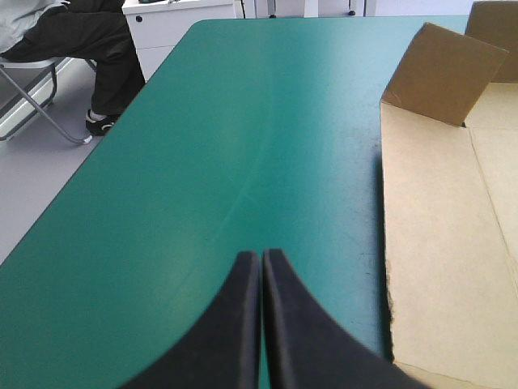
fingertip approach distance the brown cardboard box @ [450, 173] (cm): 24.5
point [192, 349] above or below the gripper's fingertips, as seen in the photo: below
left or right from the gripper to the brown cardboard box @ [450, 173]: right
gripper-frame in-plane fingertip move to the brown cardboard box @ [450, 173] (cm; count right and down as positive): (17.9, 5.9)
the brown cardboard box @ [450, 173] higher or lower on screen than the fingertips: higher
